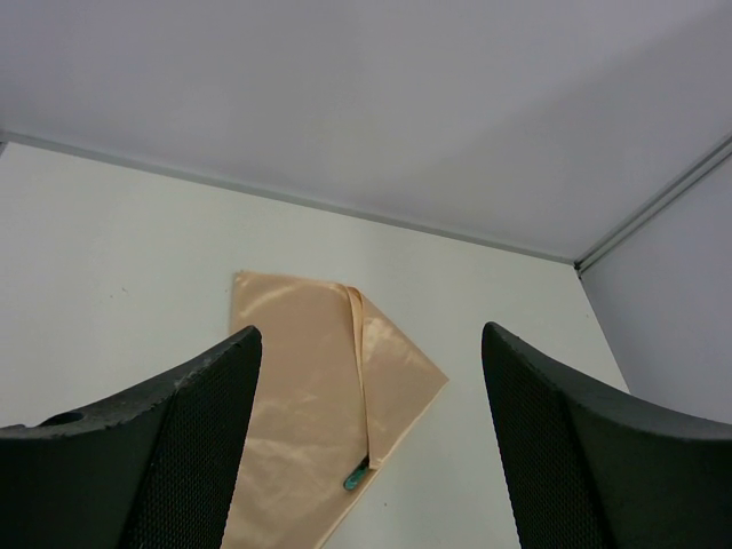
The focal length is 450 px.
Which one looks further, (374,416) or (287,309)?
(287,309)

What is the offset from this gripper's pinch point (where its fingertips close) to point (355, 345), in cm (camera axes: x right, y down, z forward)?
(-2.4, 8.6, 52.4)

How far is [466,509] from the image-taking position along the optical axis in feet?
1.96

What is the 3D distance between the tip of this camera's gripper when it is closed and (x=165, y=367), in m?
0.48

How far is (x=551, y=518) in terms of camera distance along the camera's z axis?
0.302 feet

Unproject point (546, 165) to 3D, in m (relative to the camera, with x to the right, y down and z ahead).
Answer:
(0.322, -0.206, 0.827)

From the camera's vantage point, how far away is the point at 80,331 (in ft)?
1.74

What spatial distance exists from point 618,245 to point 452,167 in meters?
0.49

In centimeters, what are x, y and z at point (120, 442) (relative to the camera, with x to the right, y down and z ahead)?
(-3.9, 2.5, 6.8)

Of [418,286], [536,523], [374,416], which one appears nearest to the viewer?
[536,523]

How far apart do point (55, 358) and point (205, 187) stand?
0.35m

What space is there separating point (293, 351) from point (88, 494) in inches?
22.67

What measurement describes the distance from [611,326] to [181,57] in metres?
0.99

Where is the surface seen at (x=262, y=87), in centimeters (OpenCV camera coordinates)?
(-15.9, -27.4, 64.7)

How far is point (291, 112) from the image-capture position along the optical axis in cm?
68.5

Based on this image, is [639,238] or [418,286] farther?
[639,238]

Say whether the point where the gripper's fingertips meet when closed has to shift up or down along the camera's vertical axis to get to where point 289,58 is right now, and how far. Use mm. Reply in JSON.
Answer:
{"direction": "up", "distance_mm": 320}

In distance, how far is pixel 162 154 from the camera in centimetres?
72.2

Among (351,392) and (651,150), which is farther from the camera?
(651,150)

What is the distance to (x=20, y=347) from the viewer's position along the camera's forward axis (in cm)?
49.5

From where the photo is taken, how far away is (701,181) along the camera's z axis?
866 mm

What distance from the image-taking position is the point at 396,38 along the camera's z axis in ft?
2.00

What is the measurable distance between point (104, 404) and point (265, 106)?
26.01 inches

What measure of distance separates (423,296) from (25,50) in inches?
26.25

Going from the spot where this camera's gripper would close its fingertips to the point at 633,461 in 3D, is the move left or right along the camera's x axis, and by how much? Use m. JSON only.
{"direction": "right", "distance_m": 0.039}

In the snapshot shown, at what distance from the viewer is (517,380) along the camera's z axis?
11.4 cm

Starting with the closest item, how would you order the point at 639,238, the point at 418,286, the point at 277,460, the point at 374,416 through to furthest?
1. the point at 277,460
2. the point at 374,416
3. the point at 418,286
4. the point at 639,238
